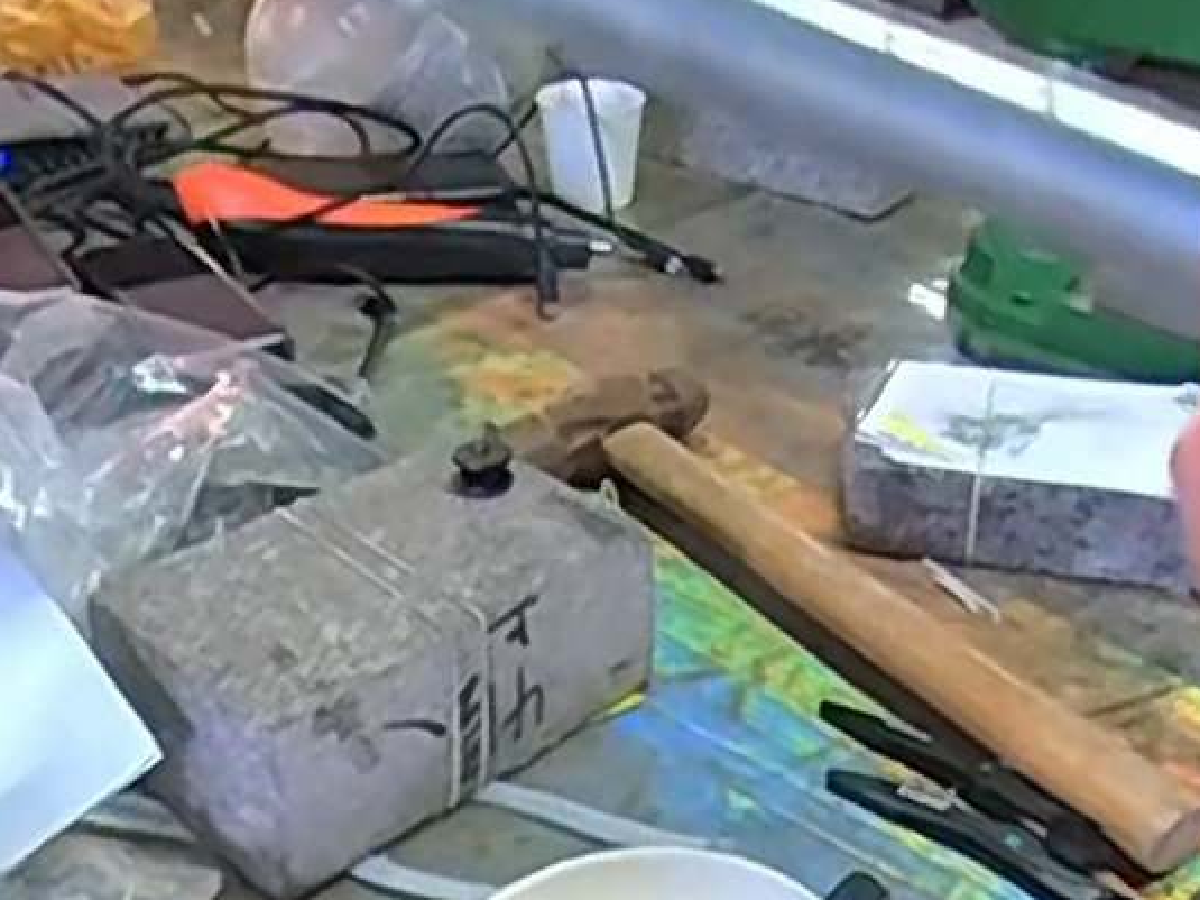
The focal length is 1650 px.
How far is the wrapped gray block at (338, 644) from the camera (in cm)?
52.9
